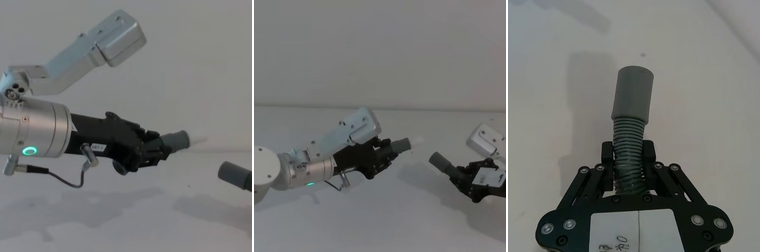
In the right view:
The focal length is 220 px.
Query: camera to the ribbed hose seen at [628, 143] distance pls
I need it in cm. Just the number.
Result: 16
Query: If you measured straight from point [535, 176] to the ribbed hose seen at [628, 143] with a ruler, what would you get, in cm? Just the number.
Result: 8
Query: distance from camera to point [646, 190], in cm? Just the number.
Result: 15
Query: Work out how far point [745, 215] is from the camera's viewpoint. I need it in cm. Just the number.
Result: 20
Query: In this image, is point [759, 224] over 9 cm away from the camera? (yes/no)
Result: Yes.
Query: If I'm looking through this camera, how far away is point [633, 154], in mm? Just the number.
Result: 156
